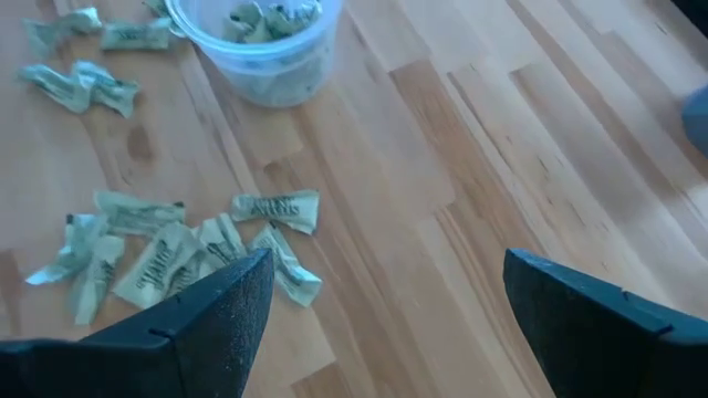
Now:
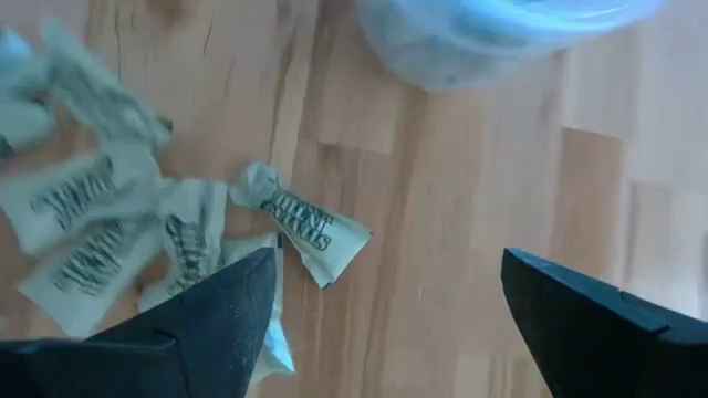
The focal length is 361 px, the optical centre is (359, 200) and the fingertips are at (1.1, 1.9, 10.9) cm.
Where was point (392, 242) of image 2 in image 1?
[334, 188]
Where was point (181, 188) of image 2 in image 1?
[205, 227]
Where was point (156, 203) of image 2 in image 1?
[197, 243]
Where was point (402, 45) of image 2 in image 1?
[266, 91]
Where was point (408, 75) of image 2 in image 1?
[284, 103]
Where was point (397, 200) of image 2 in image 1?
[322, 166]
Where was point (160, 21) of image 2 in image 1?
[144, 161]
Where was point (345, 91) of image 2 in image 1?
[258, 134]
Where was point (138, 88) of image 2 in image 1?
[155, 199]
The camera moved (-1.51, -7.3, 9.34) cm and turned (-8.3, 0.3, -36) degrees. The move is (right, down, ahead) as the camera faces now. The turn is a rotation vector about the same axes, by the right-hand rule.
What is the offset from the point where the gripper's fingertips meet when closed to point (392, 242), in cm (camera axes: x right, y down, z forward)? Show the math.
In image 1: (334, 188)
Lens distortion: small
Without the rotation = (334, 188) rotated by (8.3, -0.3, 36) degrees = (360, 125)
Shift in y = 125 - 242 = -117 px
Pixels from centre = 125 - 200 = -75 px
Depth = (focal length * move down - pixels from centre * move ahead) / shift = (361 * (-7.3) - (-75) * 9.34) / (-117) = (-2635.3 - (-700.5)) / (-117) = -1934.8 / (-117) = 16.5 cm
Right of the camera = (x - centre x) * depth / focal length = (392 - 359) * 16.5 / 361 = 1.5 cm
Down from the camera = (y - centre y) * depth / focal length = (242 - 200) * 16.5 / 361 = 1.9 cm
Offset = (right, down, depth) - fingertips = (1.5, 1.9, 16.5) - (1.1, 1.9, 10.9) = (0.4, 0.0, 5.6) cm
If I closed now, would that point be between the fingertips? no
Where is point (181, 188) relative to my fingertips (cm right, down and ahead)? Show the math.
In image 1: (205, 227)
Lens distortion: small
Without the rotation = (205, 227) rotated by (8.3, -0.3, 36) degrees = (230, 80)
Shift in y = 80 - 188 = -108 px
Pixels from centre = 80 - 200 = -120 px
Depth = (focal length * move down - pixels from centre * move ahead) / shift = (361 * (-7.3) - (-120) * 9.34) / (-108) = (-2635.3 - (-1120.8)) / (-108) = -1514.5 / (-108) = 14.0 cm
Right of the camera = (x - centre x) * depth / focal length = (181 - 359) * 14.0 / 361 = -6.9 cm
Down from the camera = (y - centre y) * depth / focal length = (188 - 200) * 14.0 / 361 = -0.5 cm
Offset = (right, down, depth) - fingertips = (-6.9, -0.5, 14.0) - (1.1, 1.9, 10.9) = (-8.0, -2.4, 3.1) cm
If I closed now, would that point be between the fingertips? no
